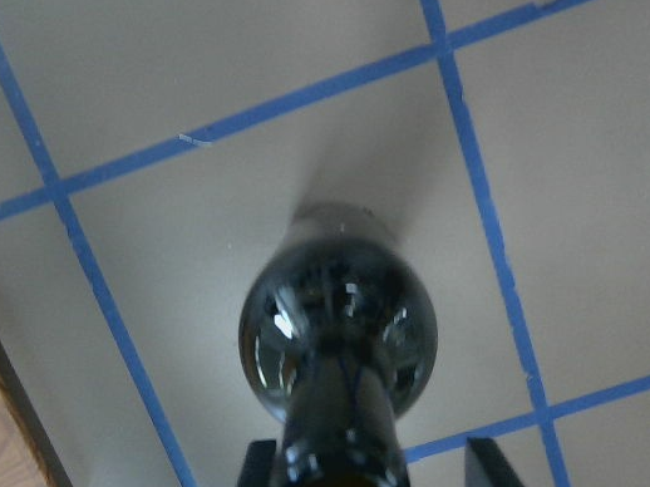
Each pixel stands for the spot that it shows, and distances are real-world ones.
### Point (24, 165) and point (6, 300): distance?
8.8 cm.

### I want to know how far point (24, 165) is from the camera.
34.9 cm.

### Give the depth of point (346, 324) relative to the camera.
18.4 cm.

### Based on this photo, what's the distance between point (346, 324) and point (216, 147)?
19.3 cm.

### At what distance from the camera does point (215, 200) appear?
35.1 cm.

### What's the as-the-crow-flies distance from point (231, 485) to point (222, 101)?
25.4 cm.

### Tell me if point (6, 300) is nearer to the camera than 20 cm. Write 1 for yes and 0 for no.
0

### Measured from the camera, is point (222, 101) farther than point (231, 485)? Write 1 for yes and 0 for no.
0

